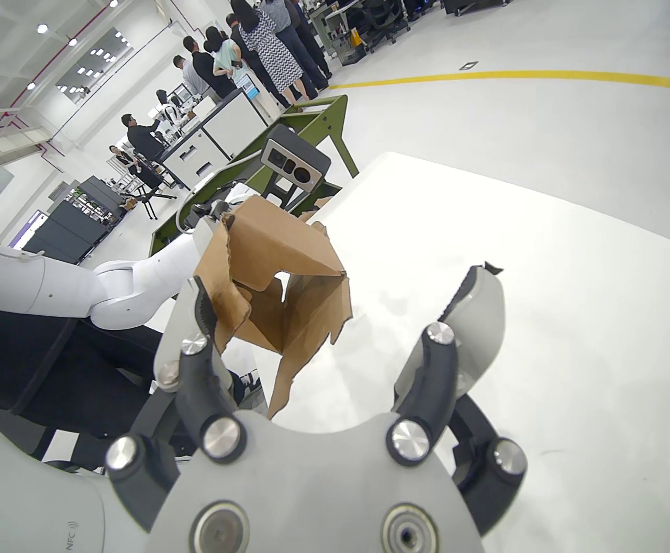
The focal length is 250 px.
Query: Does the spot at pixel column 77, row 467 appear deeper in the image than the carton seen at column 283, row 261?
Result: yes
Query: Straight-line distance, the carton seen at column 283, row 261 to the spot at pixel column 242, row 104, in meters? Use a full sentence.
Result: A string stretched from the carton seen at column 283, row 261 to the spot at pixel column 242, row 104 would measure 1.691 m.
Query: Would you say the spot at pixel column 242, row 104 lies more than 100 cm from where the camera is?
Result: yes
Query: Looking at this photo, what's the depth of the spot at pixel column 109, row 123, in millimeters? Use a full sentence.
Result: Measured from the camera, the spot at pixel column 109, row 123 is 4321 mm away.
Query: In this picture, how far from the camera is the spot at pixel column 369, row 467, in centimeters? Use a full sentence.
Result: The depth of the spot at pixel column 369, row 467 is 5.3 cm.
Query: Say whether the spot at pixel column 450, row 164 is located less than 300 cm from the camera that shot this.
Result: yes
